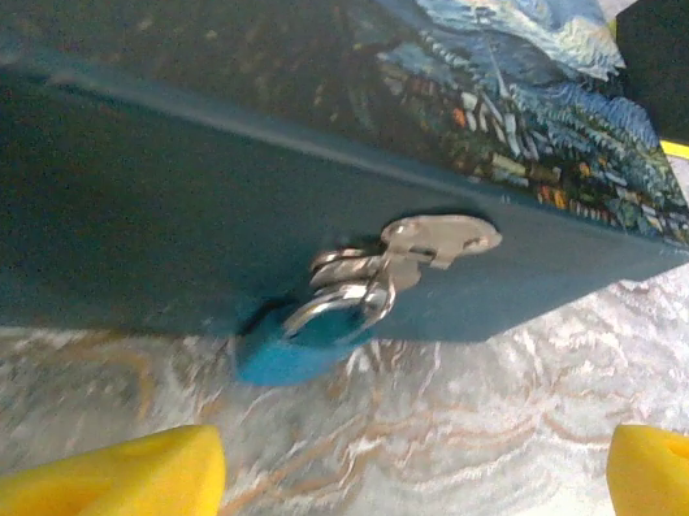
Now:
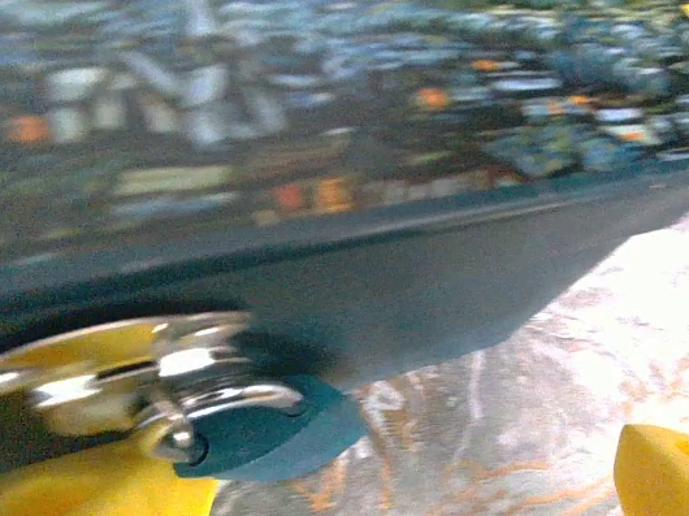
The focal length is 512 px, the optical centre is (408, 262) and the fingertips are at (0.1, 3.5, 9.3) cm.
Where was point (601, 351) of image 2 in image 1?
[517, 348]
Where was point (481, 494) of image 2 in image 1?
[435, 417]
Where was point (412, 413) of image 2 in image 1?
[397, 351]
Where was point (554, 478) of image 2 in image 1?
[479, 421]
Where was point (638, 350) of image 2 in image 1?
[539, 354]
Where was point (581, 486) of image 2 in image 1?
[493, 431]
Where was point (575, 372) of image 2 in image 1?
[500, 356]
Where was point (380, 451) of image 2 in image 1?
[374, 369]
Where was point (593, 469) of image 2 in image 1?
[502, 422]
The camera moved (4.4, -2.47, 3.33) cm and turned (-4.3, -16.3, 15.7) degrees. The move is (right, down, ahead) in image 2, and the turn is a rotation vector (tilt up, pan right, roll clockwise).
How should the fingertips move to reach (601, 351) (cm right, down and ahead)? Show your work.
Same point in image 1: (517, 348)
Lens distortion: small
With the camera's turn undone = (517, 348) rotated by (4.3, 16.3, -15.7) degrees = (697, 259)
Disparity in x = 697 - 601 = 96 px
Pixels from centre = 697 - 408 = 289 px
Depth = (focal length · move right - pixels from centre · move ahead) / disparity = (512 · 4.4 - 289 · 3.33) / 96 = (2252.8 - 962.37) / 96 = 1290.43 / 96 = 13.4 cm
Right of the camera = (x - centre x) · depth / focal length = (601 - 408) · 13.4 / 512 = 5.1 cm
Down from the camera = (y - centre y) · depth / focal length = (351 - 262) · 13.4 / 512 = 2.3 cm
From the fingertips = (right, down, depth) - fingertips = (5.1, 2.3, 13.4) - (0.1, 3.5, 9.3) = (5.0, -1.2, 4.1) cm
Between the fingers? no
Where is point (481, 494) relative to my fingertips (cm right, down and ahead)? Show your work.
Same point in image 1: (435, 417)
Lens distortion: small
With the camera's turn undone = (435, 417) rotated by (4.3, 16.3, -15.7) degrees = (623, 351)
Disparity in y = 351 - 494 = -143 px
Pixels from centre = 351 - 262 = 89 px
Depth = (focal length · move down - pixels from centre · move ahead) / disparity = (512 · (-2.47) - 89 · 3.33) / (-143) = (-1264.64 - 296.37) / (-143) = -1561.01 / (-143) = 10.9 cm
Right of the camera = (x - centre x) · depth / focal length = (481 - 408) · 10.9 / 512 = 1.6 cm
Down from the camera = (y - centre y) · depth / focal length = (494 - 262) · 10.9 / 512 = 4.9 cm
From the fingertips = (right, down, depth) - fingertips = (1.6, 4.9, 10.9) - (0.1, 3.5, 9.3) = (1.5, 1.4, 1.6) cm
Between the fingers? no
